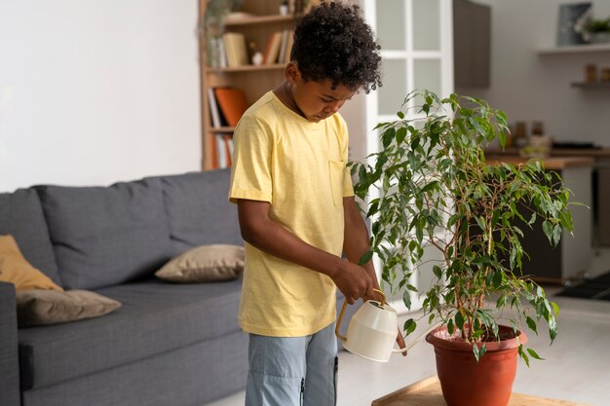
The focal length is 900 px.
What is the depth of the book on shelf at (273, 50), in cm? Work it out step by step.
Opposite edges: (276, 31), (268, 65)
Actual size ≈ 20.5 cm
Size in pixels = sqrt((276 - 268)^2 + (65 - 31)^2) = 35 px
Distance = focal length * actual size / size in pixels = 900 * 20.5 / 35 = 527.1 cm
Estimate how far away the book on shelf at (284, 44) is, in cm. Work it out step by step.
Opposite edges: (285, 29), (281, 63)
Actual size ≈ 19.7 cm
Size in pixels = sqrt((285 - 281)^2 + (63 - 29)^2) = 34 px
Distance = focal length * actual size / size in pixels = 900 * 19.7 / 34 = 521.5 cm
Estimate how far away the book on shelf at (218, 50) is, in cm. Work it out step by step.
Opposite edges: (214, 36), (218, 68)
Actual size ≈ 18.7 cm
Size in pixels = sqrt((218 - 214)^2 + (68 - 36)^2) = 32 px
Distance = focal length * actual size / size in pixels = 900 * 18.7 / 32 = 525.9 cm
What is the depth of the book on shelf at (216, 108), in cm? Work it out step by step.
Opposite edges: (208, 89), (221, 127)
Actual size ≈ 24.0 cm
Size in pixels = sqrt((221 - 208)^2 + (127 - 89)^2) = 40 px
Distance = focal length * actual size / size in pixels = 900 * 24.0 / 40 = 540.0 cm
